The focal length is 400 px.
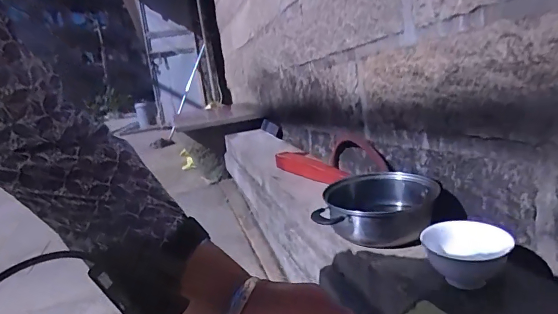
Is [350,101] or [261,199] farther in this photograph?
[261,199]

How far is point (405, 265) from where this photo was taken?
66.7 centimetres

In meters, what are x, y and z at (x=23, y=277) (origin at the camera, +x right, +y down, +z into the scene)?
(-0.778, 0.368, 1.243)

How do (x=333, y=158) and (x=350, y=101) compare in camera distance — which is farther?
(x=333, y=158)

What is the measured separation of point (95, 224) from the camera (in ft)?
1.022

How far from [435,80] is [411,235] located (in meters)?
0.328

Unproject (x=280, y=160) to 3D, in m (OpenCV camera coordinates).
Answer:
(0.004, 0.011, 1.296)

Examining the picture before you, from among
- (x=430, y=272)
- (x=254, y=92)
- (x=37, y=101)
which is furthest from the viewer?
(x=254, y=92)

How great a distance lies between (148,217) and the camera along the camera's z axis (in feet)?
1.050

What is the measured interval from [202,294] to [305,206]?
2.274 ft

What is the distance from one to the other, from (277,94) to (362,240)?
4.098ft

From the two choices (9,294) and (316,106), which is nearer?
(9,294)

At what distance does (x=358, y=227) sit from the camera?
2.378 feet

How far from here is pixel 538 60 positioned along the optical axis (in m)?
0.593

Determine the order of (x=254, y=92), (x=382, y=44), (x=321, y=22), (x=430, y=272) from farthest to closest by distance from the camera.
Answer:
(x=254, y=92), (x=321, y=22), (x=382, y=44), (x=430, y=272)

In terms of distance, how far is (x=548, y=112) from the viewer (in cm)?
59.3

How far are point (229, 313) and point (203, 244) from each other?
5.9 cm

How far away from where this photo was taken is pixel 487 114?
0.705 m

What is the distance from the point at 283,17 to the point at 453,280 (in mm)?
1290

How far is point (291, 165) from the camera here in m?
1.254

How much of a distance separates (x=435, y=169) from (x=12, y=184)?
2.560 ft

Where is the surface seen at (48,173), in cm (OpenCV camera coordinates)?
(-16.9, 1.2, 29.9)

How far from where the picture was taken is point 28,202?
317mm
